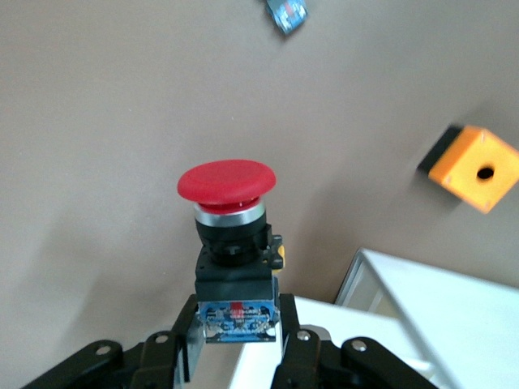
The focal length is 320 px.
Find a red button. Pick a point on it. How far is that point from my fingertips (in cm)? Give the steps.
Where the fingertips would meet: at (240, 310), depth ~ 16.4 cm
Red button: at (229, 185), depth ~ 12.1 cm
Ahead = object depth - fingertip depth = 12.1 - 16.4 = -4.3 cm
Right of the fingertips ~ -0.1 cm
Down from the fingertips ~ -6.4 cm
Distance = sqrt(ahead**2 + right**2 + down**2) = sqrt((-4.3)**2 + (-0.1)**2 + (-6.4)**2) = 7.7 cm
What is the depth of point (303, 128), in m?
0.412
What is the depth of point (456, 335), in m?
0.298
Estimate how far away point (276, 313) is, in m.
0.137
